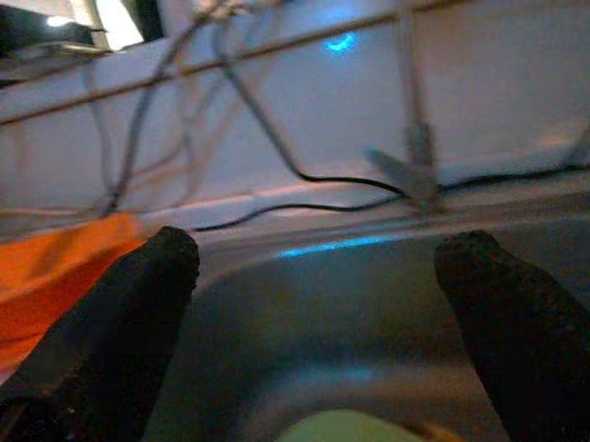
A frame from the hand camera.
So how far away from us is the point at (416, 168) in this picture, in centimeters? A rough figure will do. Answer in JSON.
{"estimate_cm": 35}
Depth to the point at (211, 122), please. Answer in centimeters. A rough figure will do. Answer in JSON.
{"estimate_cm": 44}
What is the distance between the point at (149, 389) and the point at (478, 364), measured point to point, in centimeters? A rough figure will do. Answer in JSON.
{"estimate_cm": 7}
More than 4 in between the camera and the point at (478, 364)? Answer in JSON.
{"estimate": false}
